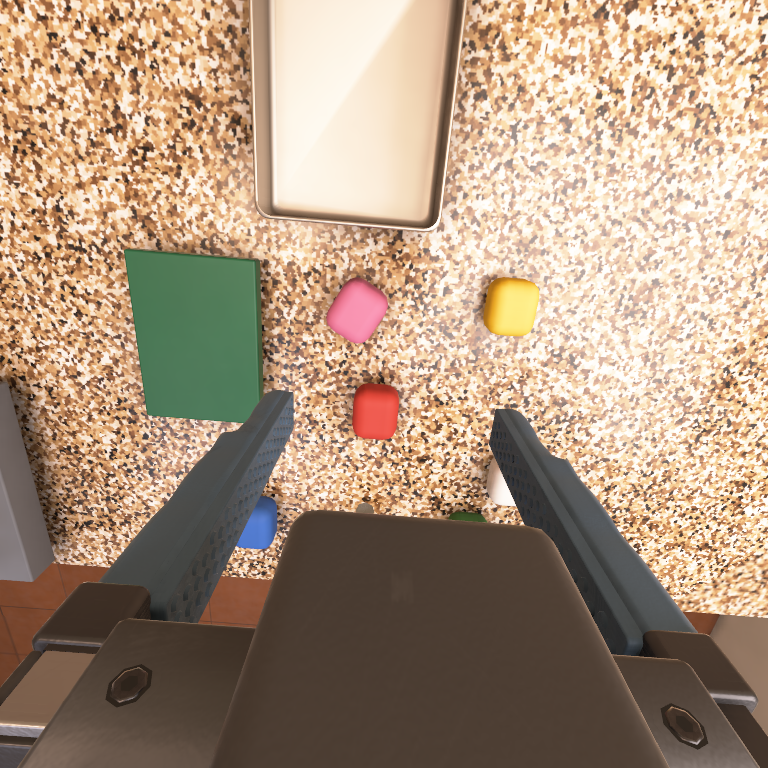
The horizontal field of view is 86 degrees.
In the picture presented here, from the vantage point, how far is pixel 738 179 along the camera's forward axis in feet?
1.000

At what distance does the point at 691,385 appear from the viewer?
0.364m

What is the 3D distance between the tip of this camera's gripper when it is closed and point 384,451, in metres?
0.231

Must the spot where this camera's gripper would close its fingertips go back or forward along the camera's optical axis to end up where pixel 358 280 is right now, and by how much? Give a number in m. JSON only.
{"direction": "forward", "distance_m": 0.144}

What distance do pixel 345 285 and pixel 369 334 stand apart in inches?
1.64

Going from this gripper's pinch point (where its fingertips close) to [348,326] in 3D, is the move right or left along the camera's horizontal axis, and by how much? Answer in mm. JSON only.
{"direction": "left", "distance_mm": 31}

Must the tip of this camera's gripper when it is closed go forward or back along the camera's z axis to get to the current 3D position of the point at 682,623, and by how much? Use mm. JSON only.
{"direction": "back", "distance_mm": 92}

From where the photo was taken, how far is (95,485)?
0.414 meters

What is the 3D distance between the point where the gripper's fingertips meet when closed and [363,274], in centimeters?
19.7

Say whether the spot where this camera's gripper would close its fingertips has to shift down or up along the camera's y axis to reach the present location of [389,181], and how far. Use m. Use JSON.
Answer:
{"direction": "up", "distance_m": 0.165}

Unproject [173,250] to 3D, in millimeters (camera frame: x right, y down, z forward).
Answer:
(-170, -108, 331)

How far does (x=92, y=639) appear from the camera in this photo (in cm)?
6.2

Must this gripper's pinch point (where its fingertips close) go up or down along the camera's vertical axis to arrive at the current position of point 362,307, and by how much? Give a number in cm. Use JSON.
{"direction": "up", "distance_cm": 7.2}

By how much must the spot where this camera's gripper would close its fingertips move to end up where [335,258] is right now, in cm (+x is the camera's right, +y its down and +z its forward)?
(-4.3, -11.5, 16.3)

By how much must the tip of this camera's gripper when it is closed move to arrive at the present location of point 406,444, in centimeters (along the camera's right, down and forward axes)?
(1.8, 4.4, 22.3)

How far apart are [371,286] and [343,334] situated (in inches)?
1.69

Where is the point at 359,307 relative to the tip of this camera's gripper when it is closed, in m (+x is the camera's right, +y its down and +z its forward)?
(-0.022, -0.072, 0.142)

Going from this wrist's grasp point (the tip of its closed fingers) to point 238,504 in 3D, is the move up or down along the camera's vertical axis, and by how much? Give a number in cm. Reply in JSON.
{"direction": "down", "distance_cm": 1.7}

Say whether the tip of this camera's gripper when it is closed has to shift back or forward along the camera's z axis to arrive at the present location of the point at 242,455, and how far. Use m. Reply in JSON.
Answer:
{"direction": "back", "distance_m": 0.051}

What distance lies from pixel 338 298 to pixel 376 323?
0.035 m
